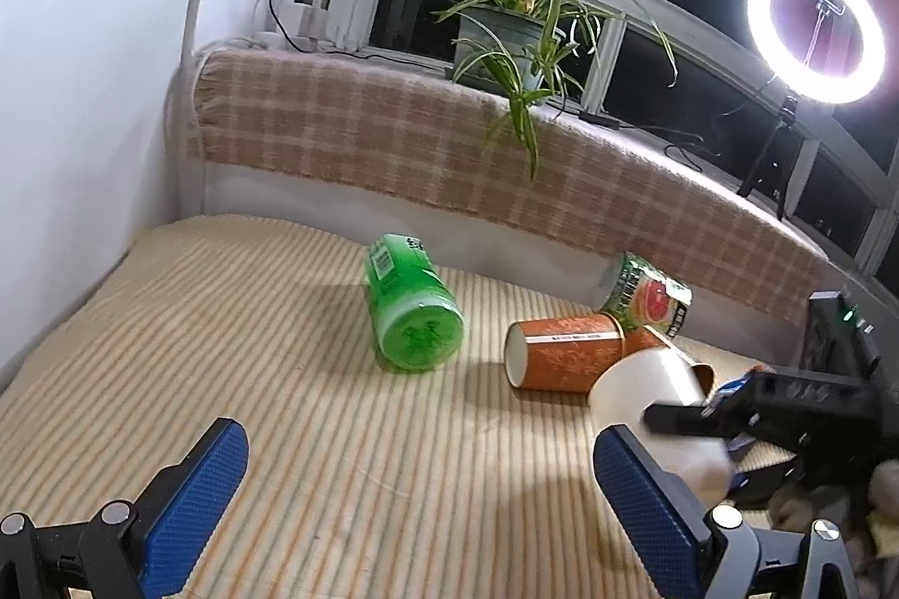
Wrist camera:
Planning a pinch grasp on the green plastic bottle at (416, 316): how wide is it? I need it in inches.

2.3

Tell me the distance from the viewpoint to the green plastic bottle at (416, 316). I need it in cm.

29.6

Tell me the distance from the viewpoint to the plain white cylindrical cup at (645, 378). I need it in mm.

224

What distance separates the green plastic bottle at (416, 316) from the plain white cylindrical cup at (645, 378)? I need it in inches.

6.3

